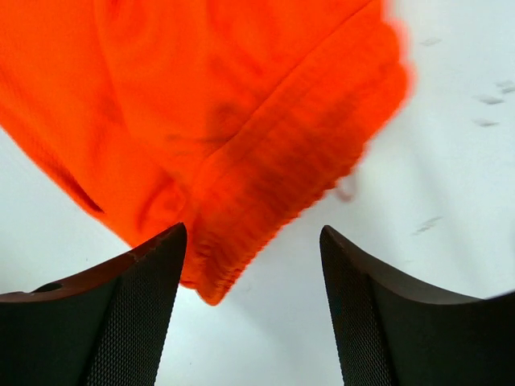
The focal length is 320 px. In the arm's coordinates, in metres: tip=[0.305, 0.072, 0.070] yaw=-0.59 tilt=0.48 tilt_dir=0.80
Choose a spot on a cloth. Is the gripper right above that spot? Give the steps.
Cloth: pixel (213, 116)
Going straight down, the gripper lands at: (244, 200)
Offset right in the image ≈ -0.016 m
Offset up in the image ≈ 0.045 m
Image right, in the arm's axes = (cos(yaw), sin(yaw)) = (cos(-0.59), sin(-0.59)) = (0.831, -0.556)
Image up, in the arm's axes = (-sin(yaw), cos(yaw)) = (0.556, 0.831)
Move = offset right × image right + offset up × image up = -0.016 × (0.831, -0.556) + 0.045 × (0.556, 0.831) = (0.012, 0.046) m
Goal = tip + move = (0.305, 0.072) + (0.012, 0.046) = (0.317, 0.118) m
Length of the move = √(0.012² + 0.046²) = 0.048 m
Lined up (within 0.02 m)? 0.048 ≥ 0.02, so no
